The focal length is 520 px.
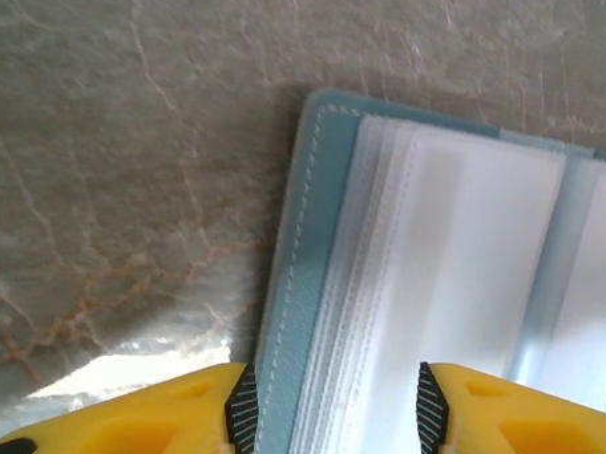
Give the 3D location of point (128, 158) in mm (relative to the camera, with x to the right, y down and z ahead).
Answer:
(-32, -13, 96)

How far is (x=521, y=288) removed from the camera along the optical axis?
0.14 meters

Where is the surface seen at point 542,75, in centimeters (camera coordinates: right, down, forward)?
(6.6, -4.2, 13.7)

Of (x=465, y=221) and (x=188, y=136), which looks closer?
(x=188, y=136)

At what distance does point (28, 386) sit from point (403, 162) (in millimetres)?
85

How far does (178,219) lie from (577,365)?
0.464 feet

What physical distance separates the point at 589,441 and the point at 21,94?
97 mm

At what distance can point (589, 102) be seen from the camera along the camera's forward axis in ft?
0.49

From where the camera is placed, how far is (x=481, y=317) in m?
0.14

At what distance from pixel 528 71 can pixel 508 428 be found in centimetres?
10.0

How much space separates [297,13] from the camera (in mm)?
101

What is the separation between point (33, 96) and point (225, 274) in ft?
0.16

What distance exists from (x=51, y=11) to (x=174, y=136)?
28 mm

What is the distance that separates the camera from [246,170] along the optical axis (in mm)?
107

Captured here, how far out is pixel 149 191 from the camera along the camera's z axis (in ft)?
0.33

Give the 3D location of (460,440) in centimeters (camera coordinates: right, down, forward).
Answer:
(2.1, 2.8, 6.8)

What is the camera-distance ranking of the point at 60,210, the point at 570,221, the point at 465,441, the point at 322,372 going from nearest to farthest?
1. the point at 465,441
2. the point at 60,210
3. the point at 322,372
4. the point at 570,221

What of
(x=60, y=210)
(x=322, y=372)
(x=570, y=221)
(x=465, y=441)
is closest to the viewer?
(x=465, y=441)

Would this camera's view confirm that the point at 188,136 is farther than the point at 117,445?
Yes

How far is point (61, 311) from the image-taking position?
0.325ft

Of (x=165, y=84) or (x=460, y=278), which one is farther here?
(x=460, y=278)

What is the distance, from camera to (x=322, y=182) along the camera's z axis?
4.19 inches

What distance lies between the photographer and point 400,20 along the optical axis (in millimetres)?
112
